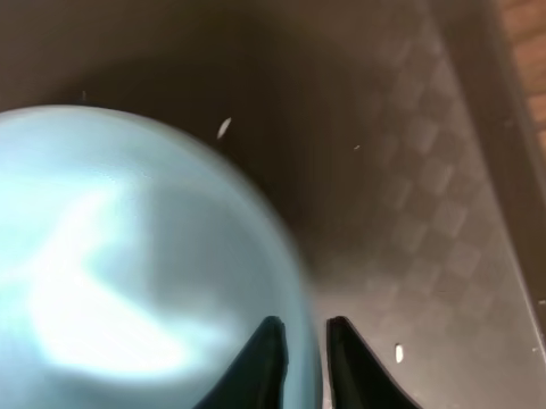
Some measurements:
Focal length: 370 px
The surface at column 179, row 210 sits 12 centimeters from the camera.
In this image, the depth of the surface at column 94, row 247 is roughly 12 centimeters.
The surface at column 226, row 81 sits 14 centimeters from the camera.
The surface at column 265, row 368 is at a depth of 7 centimeters.
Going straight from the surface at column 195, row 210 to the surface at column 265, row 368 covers 7 centimeters.
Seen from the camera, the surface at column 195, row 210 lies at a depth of 12 centimeters.
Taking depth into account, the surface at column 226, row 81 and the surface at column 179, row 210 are 5 centimeters apart.
